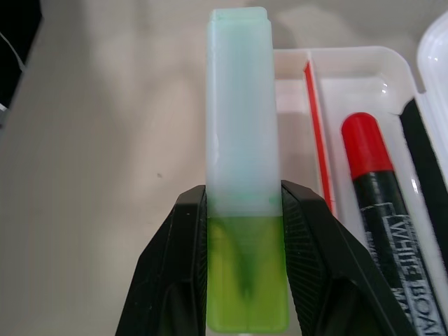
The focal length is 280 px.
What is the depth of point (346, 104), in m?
0.152
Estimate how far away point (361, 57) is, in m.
0.153
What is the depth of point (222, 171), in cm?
9.0
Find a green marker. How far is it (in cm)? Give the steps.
Location: (246, 288)
Edge pixels: (206, 170), (279, 170)
Size in pixels = 279 - 206 = 73 px
Actual size ≈ 2.4 cm
Distance from the camera = focal length · actual size / size in pixels = 280 · 2.4 / 73 = 9.2 cm
